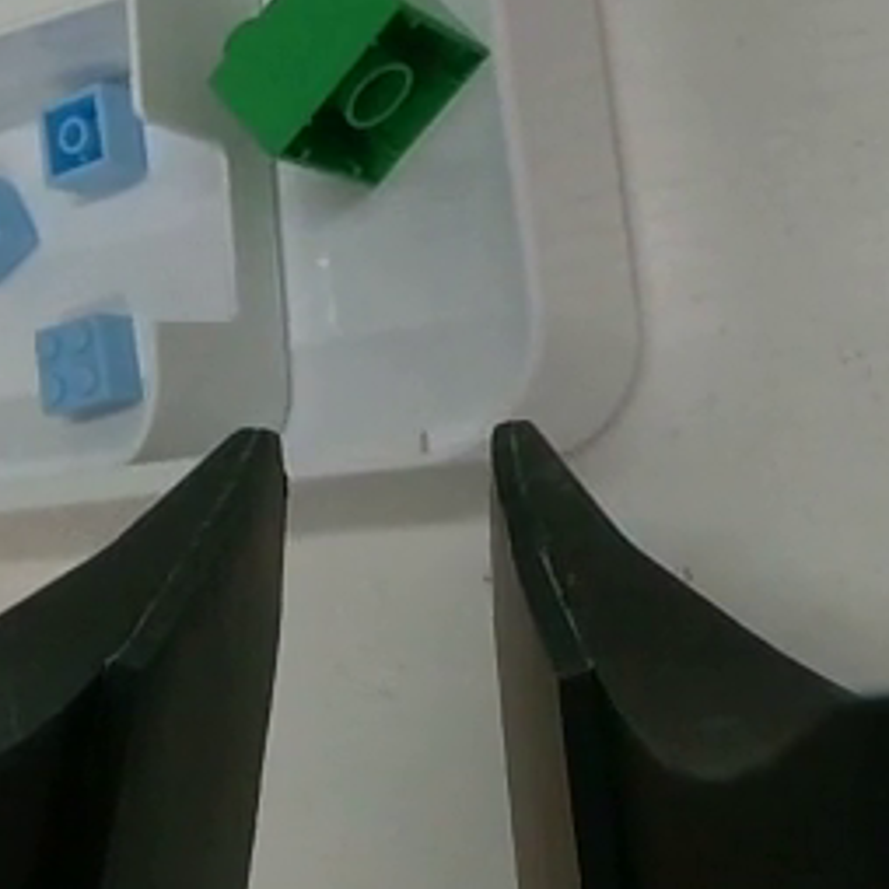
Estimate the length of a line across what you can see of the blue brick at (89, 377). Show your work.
True span ~ 1.7 cm
Endpoints: (80, 321), (96, 414)
Apparent span = sqrt((96 - 80)**2 + (414 - 321)**2) = 94 px
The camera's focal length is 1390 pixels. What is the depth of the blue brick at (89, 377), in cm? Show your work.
Depth = focal length * true span / apparent span = 1390 * 1.7 / 94 = 25.1 cm
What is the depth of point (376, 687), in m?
0.23
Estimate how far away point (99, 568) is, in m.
0.10
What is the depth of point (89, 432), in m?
0.26
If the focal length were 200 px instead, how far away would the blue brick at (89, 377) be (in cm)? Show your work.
Depth = focal length * true span / apparent span = 200 * 1.7 / 94 = 3.6 cm
